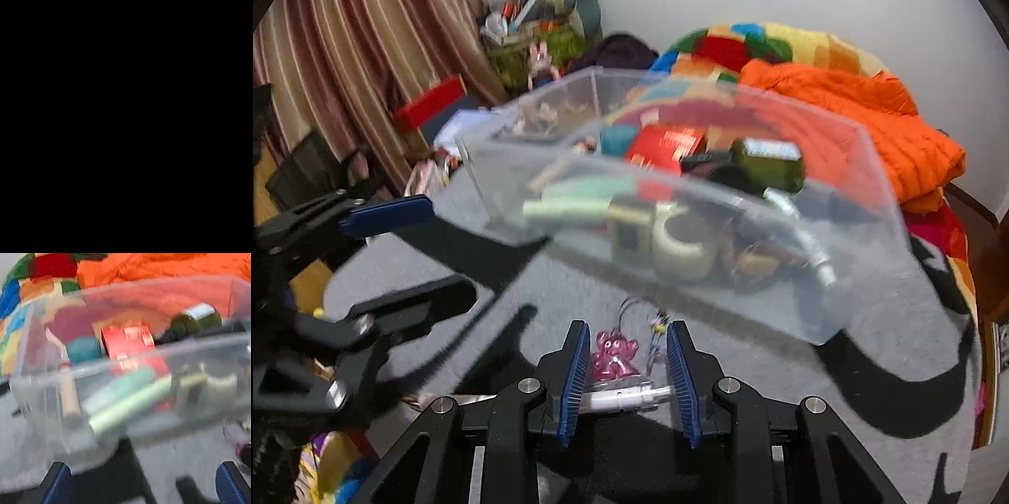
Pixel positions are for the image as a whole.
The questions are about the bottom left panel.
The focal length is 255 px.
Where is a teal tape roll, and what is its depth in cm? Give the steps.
Location: (83, 349)
Edges: (67, 354), (101, 346)
Span in pixels = √((101 − 67)² + (354 − 346)²) = 35 px
Real span ≈ 3.8 cm
Depth = focal length × real span / span in pixels = 255 × 3.8 / 35 = 27.7 cm
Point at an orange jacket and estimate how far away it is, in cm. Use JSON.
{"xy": [169, 262], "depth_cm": 58.5}
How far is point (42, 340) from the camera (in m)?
0.244
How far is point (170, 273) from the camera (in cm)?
54.5
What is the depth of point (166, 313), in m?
0.305
